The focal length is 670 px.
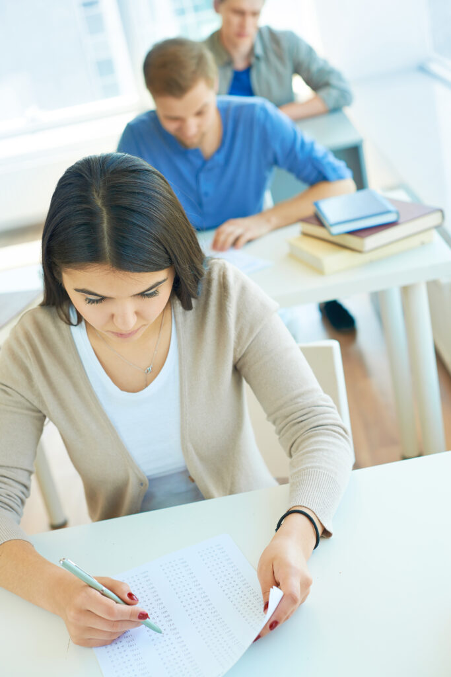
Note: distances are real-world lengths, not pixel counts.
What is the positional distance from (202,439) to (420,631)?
0.50 metres

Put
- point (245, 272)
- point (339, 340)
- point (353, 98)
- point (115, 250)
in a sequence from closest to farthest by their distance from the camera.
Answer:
1. point (115, 250)
2. point (245, 272)
3. point (339, 340)
4. point (353, 98)

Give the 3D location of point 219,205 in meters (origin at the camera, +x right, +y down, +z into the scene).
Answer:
(-0.02, -0.43, 2.17)

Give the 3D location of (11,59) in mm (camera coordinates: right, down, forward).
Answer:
(-1295, -1689, 4066)

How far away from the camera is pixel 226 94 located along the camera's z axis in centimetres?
326

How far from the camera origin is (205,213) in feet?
7.07

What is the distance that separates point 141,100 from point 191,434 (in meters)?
3.66

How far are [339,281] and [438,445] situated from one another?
571mm

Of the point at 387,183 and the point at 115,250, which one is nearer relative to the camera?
the point at 115,250

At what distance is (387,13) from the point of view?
4109mm

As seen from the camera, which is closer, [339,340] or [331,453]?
[331,453]

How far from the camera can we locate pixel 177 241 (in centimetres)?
100

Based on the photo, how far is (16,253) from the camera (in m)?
2.64

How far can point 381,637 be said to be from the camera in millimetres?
748

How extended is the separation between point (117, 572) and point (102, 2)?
3.97 metres

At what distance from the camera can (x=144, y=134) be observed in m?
2.11

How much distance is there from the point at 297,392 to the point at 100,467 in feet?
1.19

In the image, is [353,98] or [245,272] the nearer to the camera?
[245,272]

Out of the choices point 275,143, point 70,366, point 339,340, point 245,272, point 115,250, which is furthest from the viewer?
point 339,340

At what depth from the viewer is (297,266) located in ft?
5.76

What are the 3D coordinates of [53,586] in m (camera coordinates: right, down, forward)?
(-0.22, 0.32, 0.87)

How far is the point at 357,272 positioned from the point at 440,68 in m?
2.89

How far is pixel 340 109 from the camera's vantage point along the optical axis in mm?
3389
